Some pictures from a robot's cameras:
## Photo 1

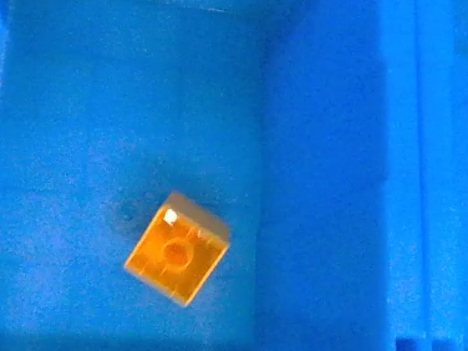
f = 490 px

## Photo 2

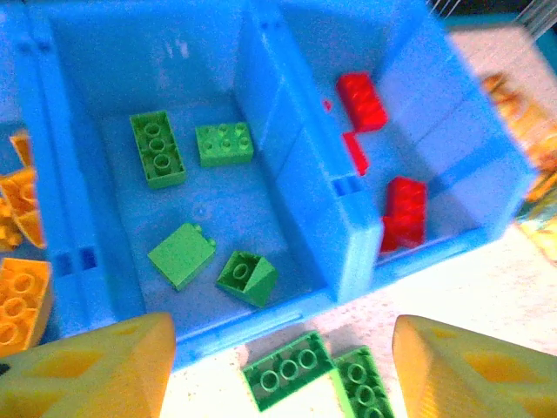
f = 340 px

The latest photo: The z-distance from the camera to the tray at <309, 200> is 24 cm.
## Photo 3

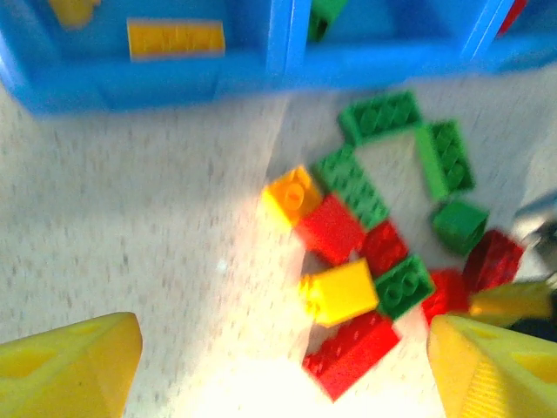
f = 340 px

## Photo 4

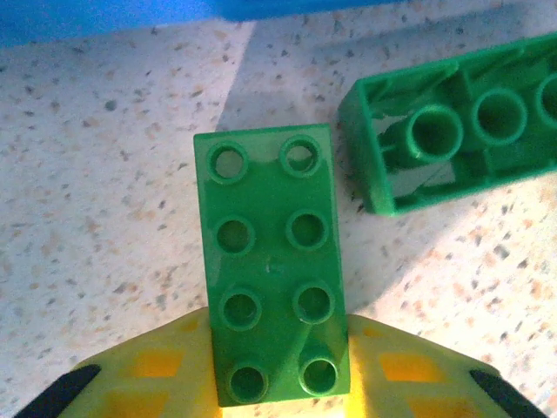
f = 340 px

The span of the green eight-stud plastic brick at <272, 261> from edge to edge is 3 cm.
